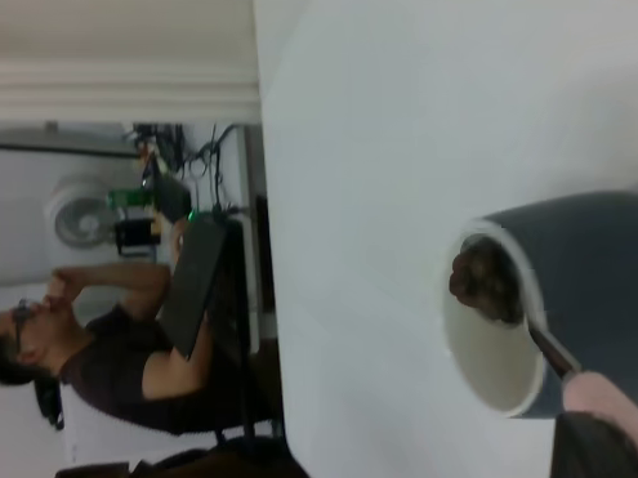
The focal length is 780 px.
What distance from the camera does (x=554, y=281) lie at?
0.275 m

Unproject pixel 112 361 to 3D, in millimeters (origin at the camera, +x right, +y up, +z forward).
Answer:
(-527, -314, 2015)

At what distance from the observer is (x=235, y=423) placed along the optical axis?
209.5 centimetres

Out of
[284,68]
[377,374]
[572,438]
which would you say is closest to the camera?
[572,438]

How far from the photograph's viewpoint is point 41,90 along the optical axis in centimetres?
89.1

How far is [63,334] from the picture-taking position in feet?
7.688

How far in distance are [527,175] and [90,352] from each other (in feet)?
6.037

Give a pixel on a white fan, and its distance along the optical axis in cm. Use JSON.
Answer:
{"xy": [81, 213], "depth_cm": 289.0}

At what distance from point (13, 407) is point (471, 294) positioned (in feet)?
9.030

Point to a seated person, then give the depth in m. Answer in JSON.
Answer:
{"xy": [117, 352], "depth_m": 2.052}

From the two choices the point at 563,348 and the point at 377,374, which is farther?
the point at 377,374

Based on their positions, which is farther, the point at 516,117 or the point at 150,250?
the point at 150,250

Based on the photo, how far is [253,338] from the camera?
1.420 m

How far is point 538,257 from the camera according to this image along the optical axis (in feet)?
0.919

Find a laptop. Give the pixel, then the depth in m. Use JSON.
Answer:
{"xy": [197, 282], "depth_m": 1.467}

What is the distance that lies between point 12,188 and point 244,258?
1718 millimetres

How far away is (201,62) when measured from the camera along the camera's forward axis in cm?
91.0

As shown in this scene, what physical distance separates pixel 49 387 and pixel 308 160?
6.850 ft

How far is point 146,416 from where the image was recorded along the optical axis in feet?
6.656

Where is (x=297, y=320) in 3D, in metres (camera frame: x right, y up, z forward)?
(-0.024, -0.090, 0.864)
